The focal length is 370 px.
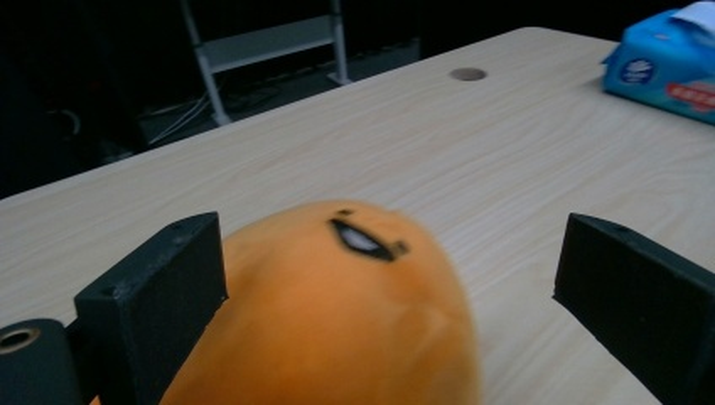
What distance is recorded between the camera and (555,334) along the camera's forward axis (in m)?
0.204

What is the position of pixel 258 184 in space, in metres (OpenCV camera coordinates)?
(-0.090, -0.017, 0.334)

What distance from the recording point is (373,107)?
438mm

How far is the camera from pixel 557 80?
1.514 feet

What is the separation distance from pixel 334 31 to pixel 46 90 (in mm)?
1348

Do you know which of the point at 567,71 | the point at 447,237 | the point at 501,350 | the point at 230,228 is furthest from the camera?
the point at 567,71

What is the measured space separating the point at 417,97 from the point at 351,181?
0.606ft

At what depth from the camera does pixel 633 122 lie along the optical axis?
14.59 inches

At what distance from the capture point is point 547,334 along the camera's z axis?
8.03 inches

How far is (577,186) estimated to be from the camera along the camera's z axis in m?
0.299

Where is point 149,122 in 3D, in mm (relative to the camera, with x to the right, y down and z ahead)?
(-1172, -453, 2049)

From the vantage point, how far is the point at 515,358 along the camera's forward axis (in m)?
0.195

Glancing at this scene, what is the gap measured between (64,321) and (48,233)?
110 millimetres

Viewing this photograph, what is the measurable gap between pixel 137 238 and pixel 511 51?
55.0cm

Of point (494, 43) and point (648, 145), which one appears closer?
point (648, 145)

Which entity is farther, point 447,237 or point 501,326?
point 447,237

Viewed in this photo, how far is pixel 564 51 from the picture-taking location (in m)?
0.535

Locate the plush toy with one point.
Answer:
[338, 321]
